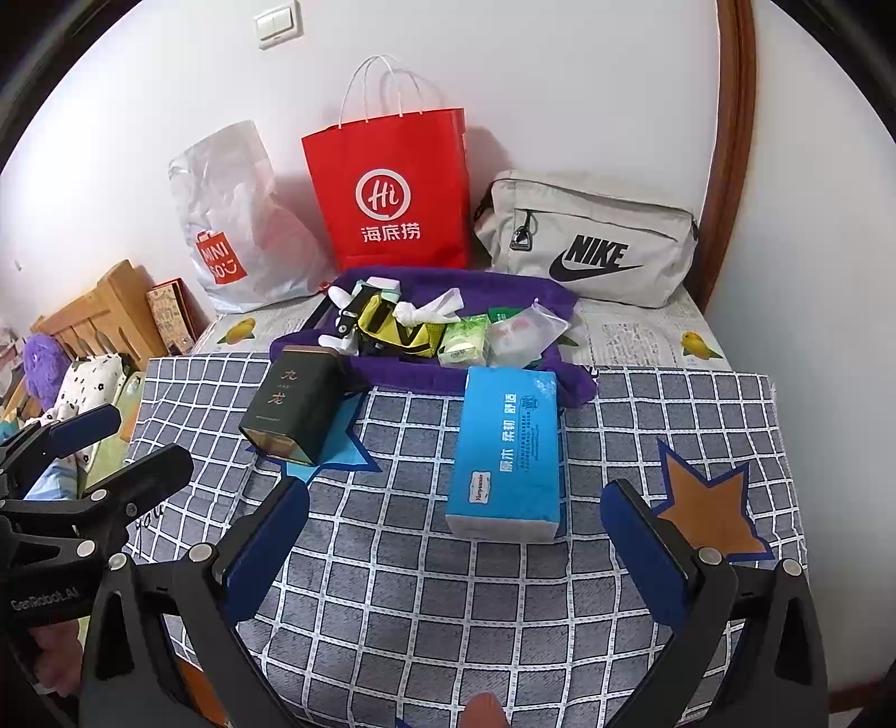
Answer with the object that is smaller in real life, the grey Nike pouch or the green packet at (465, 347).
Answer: The green packet.
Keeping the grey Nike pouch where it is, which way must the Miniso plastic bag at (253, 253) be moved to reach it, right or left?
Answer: Right.
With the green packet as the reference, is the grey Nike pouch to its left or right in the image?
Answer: Right.
